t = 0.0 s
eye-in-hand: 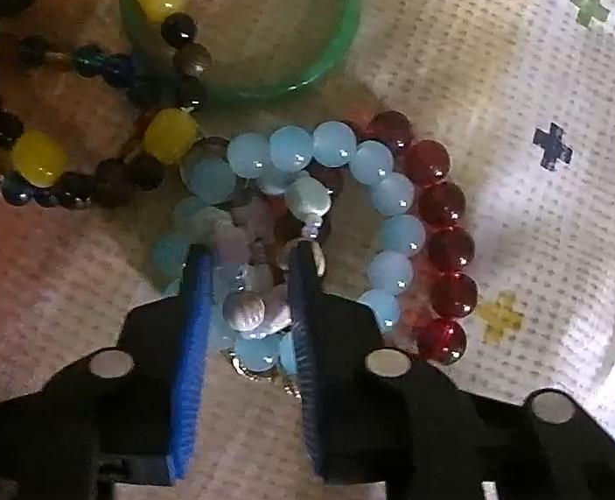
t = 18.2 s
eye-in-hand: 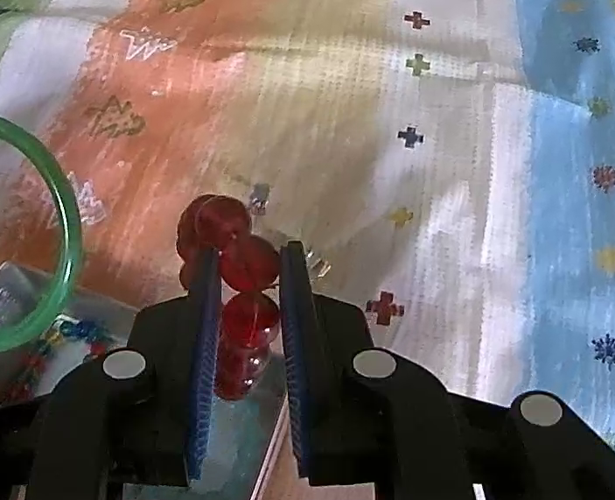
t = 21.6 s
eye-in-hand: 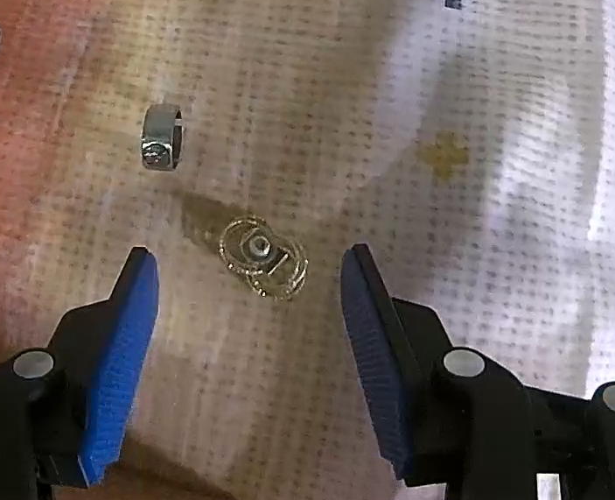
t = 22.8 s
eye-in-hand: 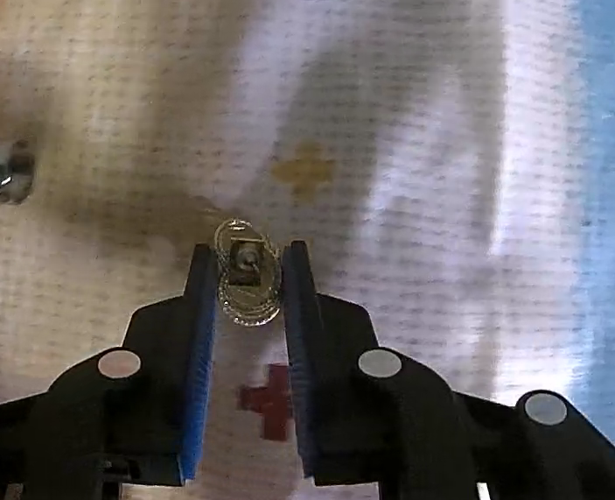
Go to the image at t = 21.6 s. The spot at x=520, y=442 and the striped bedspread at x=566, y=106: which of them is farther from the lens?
striped bedspread at x=566, y=106
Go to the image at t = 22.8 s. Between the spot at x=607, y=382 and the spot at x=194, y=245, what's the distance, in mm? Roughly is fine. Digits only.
124
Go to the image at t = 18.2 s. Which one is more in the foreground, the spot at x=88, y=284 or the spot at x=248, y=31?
spot at x=88, y=284
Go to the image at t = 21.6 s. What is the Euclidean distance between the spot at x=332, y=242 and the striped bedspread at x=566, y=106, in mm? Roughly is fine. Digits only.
84
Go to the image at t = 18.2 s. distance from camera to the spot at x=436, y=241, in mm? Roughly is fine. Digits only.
301
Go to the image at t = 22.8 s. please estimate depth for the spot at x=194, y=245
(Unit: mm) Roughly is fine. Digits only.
135
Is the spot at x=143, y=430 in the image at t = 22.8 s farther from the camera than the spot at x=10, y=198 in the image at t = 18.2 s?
no
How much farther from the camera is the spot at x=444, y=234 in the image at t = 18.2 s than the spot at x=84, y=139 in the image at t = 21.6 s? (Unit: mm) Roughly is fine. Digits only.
148
